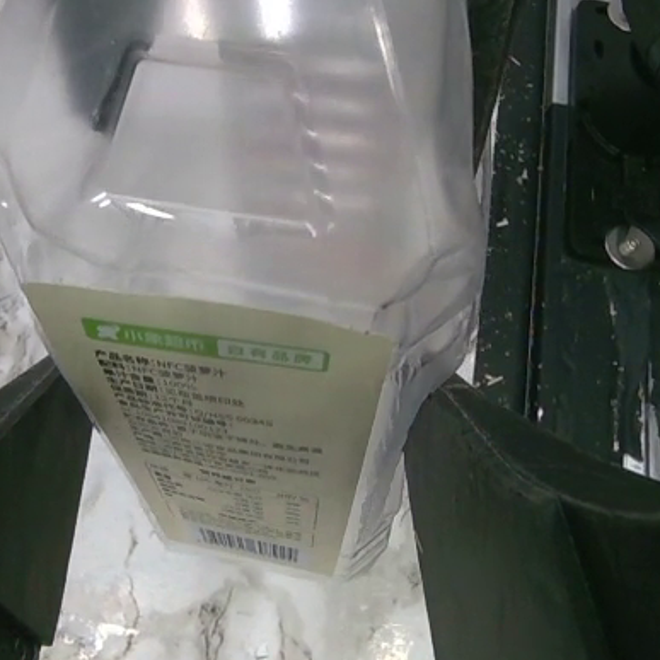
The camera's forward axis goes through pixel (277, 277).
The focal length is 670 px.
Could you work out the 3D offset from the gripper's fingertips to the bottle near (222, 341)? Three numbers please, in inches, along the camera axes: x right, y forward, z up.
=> (-0.1, -2.1, 0.4)
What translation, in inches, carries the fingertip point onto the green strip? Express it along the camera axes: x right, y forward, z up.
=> (-0.8, -2.0, 0.4)
